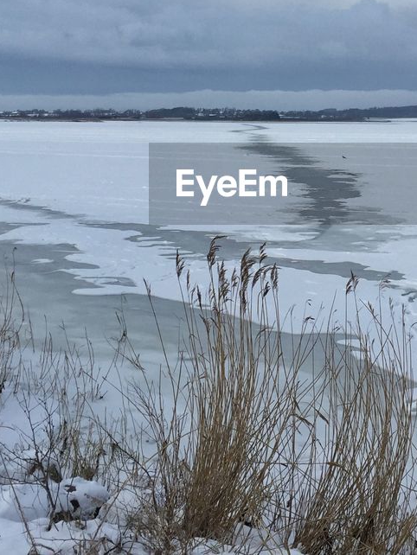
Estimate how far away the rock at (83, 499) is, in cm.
355.7
